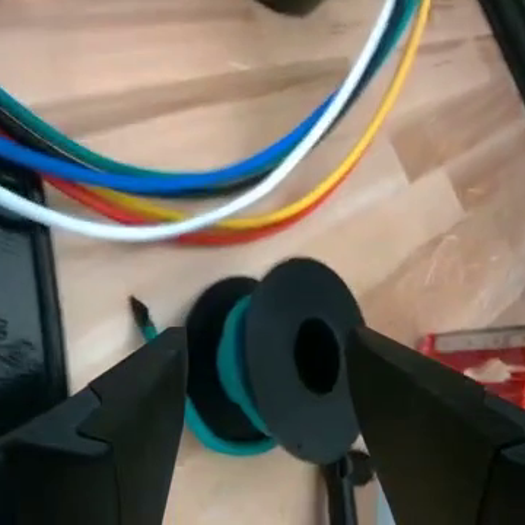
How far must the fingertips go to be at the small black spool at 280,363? about 0.042 meters
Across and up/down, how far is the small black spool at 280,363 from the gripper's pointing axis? right by 0.012 meters; down by 0.024 meters
